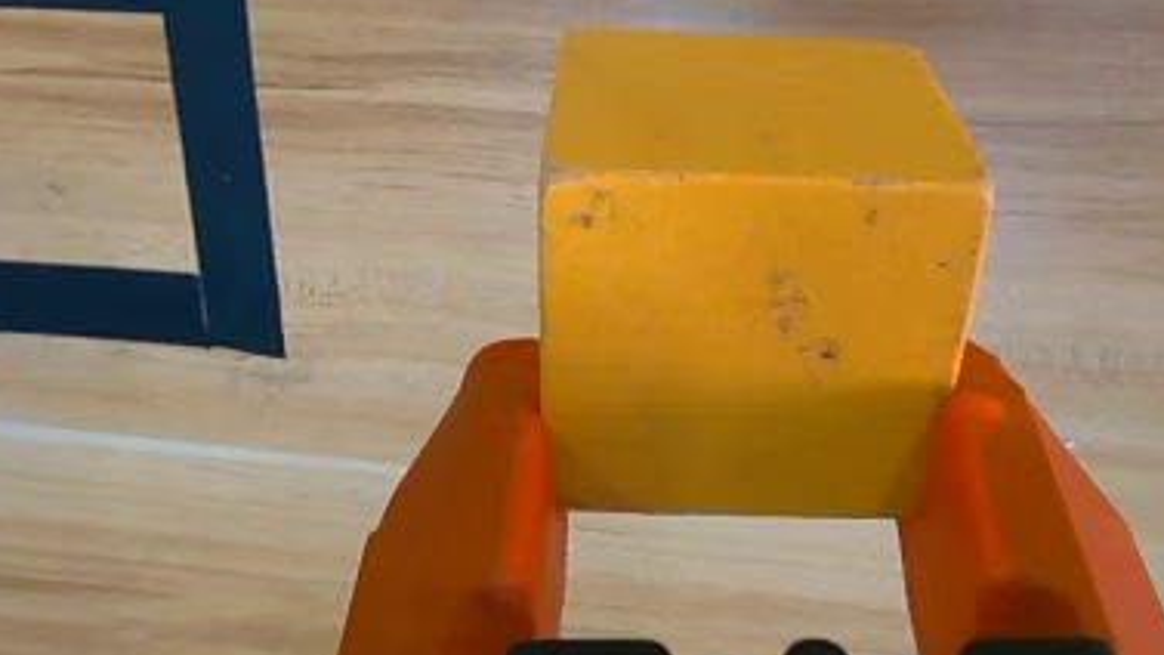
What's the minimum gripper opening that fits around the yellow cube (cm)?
4.3 cm
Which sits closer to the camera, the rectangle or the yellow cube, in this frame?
The yellow cube
